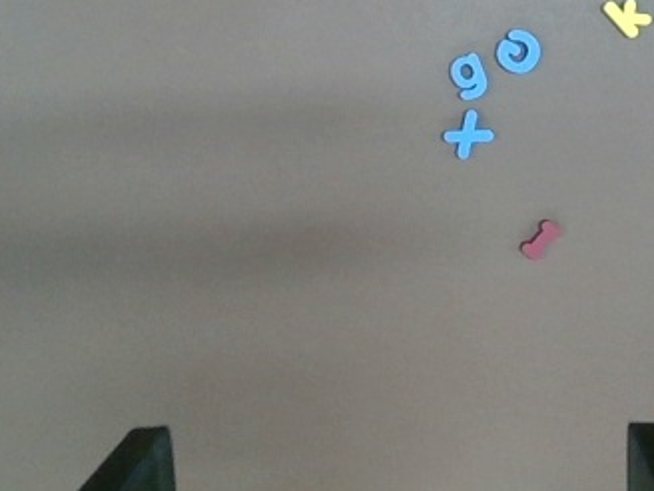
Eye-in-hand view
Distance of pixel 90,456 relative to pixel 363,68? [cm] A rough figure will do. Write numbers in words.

thirty-nine centimetres

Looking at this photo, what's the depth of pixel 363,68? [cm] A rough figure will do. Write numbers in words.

fifty-seven centimetres

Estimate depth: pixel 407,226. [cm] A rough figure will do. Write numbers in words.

sixty centimetres

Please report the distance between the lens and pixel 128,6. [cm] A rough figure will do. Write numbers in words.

fifty-eight centimetres

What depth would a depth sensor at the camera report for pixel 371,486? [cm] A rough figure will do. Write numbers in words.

sixty-seven centimetres

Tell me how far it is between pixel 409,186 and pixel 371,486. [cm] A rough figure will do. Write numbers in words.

twenty-six centimetres

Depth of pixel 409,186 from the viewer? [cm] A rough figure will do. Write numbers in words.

fifty-nine centimetres

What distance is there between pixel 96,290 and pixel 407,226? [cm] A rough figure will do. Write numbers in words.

twenty-five centimetres

